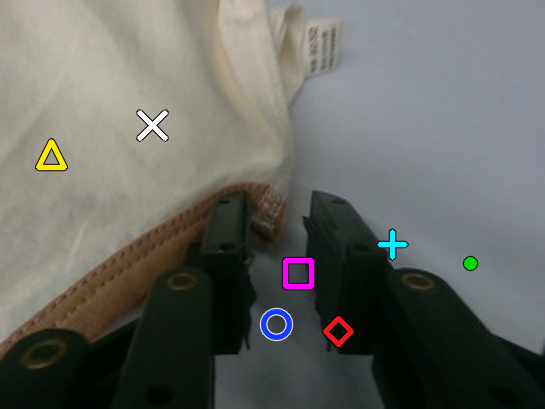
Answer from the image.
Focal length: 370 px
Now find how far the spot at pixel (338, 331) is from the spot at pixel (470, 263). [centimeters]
About 7.4 cm apart.
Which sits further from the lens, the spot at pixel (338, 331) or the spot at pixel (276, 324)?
The spot at pixel (276, 324), I'd say.
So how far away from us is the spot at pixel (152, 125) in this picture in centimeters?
Close to 14.2 cm.
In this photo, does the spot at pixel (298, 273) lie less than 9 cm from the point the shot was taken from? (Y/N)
N
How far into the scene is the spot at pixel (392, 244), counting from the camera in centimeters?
Estimated at 13.3 cm.
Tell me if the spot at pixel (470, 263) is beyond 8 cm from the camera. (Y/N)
Y
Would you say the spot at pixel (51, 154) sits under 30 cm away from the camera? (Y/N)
Y
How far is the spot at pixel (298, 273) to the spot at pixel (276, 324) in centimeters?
Around 2.0 cm, point to point.
